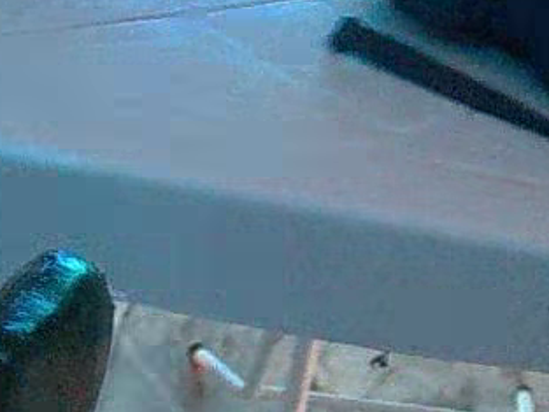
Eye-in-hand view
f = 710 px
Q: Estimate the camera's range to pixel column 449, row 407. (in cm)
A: 109.5 cm.
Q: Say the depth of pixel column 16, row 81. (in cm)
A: 21.2 cm.
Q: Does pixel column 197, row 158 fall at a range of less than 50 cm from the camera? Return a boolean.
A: True
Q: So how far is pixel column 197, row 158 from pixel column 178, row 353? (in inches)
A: 37.6 in.
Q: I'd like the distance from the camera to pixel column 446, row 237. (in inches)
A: 7.3 in.
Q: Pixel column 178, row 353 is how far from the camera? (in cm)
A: 110.7 cm.
